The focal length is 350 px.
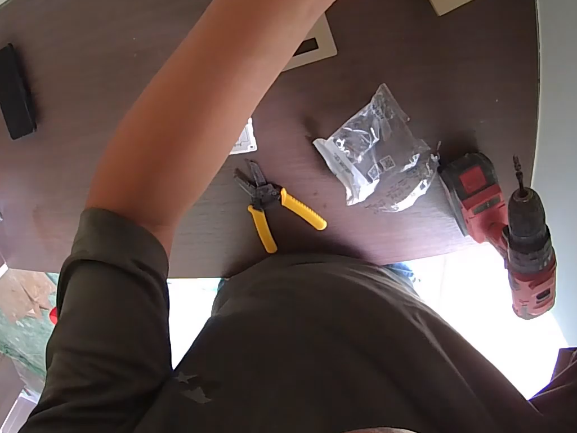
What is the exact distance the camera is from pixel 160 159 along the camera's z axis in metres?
0.20

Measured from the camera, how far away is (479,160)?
42.0 centimetres

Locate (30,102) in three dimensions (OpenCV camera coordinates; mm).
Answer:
(-437, -170, 437)

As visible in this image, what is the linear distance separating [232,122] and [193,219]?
1.228 feet

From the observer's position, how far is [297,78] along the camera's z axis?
416 mm

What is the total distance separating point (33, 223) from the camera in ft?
1.97

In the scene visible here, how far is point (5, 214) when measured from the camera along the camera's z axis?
60.7 cm

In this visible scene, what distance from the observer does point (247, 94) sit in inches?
7.75

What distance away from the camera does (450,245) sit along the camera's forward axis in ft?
1.77

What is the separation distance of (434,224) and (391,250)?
8.1cm

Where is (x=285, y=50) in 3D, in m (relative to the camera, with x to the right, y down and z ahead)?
(-0.002, -0.098, 0.188)

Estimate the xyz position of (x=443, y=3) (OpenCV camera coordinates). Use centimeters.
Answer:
(18.3, -23.8, 31.3)

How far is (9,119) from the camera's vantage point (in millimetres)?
441

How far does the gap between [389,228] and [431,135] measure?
0.16 metres

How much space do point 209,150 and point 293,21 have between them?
0.329 ft

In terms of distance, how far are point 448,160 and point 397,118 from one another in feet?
0.40

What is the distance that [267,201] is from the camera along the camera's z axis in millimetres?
513
